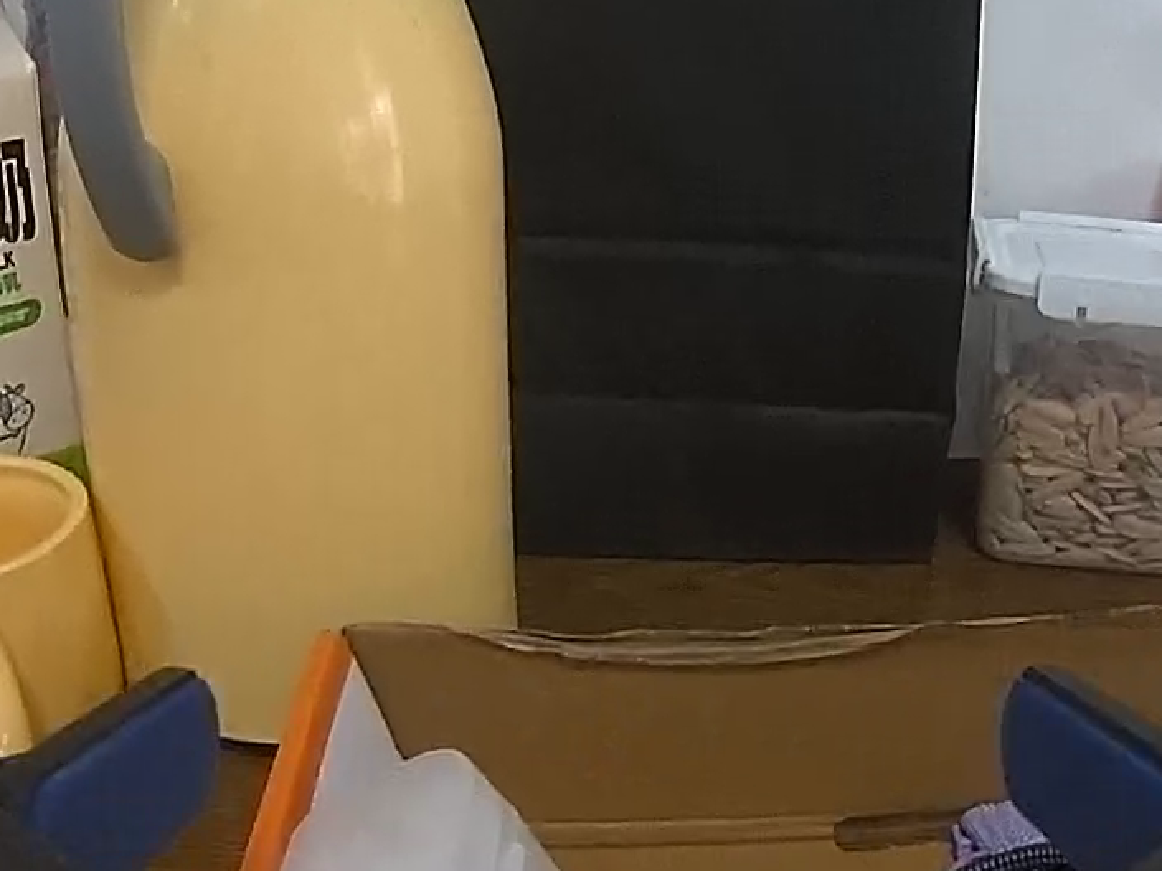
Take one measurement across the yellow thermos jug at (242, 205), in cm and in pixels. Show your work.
Actual size ≈ 13.1 cm
Opposite edges: (59, 220), (502, 186)
Size in the image = √((502 - 59)² + (220 - 186)²) = 444 px
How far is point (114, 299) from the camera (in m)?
0.324
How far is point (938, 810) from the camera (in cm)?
32.8
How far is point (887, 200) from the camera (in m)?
0.451
